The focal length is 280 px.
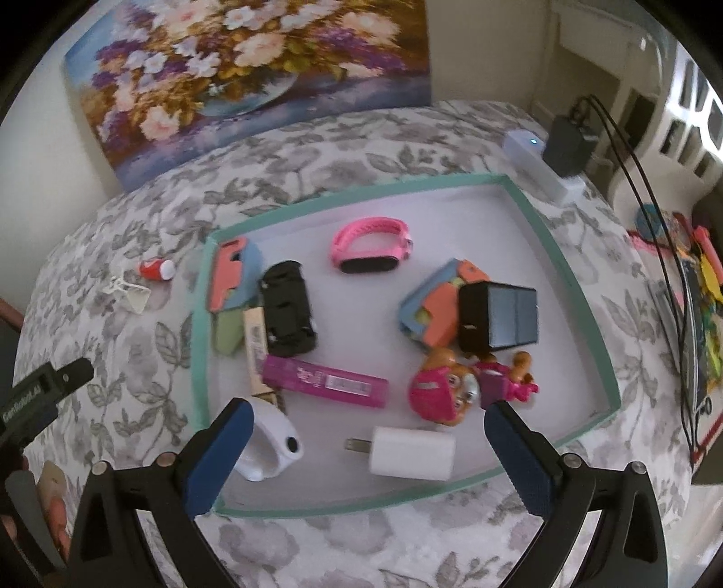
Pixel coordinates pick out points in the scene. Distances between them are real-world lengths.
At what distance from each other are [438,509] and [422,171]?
314mm

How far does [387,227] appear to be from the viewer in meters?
0.230

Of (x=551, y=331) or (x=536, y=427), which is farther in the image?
(x=551, y=331)

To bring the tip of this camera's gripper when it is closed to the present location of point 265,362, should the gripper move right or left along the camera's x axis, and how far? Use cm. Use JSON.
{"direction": "left", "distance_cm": 6.5}

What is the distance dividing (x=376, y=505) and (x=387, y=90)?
19.44 inches

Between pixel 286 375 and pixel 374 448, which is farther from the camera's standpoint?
pixel 286 375

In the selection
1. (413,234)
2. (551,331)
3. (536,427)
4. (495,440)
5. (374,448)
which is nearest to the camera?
(495,440)

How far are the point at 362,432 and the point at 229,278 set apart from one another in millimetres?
159

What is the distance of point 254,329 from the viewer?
0.187 m

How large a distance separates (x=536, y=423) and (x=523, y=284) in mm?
112

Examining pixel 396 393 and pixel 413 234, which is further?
pixel 413 234

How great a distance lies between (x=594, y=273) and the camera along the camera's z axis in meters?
0.206

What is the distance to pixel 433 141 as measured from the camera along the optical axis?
295 mm

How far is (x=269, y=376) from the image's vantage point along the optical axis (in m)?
0.162

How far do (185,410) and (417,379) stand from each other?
19.0 centimetres

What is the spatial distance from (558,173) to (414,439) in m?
0.310

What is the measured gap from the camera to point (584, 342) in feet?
0.566

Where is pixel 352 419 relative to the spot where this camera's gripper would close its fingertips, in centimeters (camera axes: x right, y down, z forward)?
(-1.0, 3.0, 4.8)

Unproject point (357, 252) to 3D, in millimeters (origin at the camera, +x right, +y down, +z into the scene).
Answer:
(-7, -50, 208)

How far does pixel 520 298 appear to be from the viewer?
15.7cm

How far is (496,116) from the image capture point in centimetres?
32.9

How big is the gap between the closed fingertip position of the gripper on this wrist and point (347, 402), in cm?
4.7

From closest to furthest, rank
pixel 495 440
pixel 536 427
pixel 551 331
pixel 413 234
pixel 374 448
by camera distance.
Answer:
pixel 495 440 < pixel 374 448 < pixel 536 427 < pixel 551 331 < pixel 413 234

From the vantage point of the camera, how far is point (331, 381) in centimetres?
16.9

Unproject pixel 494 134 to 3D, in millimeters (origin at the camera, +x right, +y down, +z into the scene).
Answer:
(183, -264, 303)

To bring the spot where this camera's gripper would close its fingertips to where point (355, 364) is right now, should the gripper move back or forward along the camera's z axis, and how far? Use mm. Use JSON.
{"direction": "forward", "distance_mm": 62}

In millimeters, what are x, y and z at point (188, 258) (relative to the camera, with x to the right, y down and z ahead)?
(-195, -66, 254)
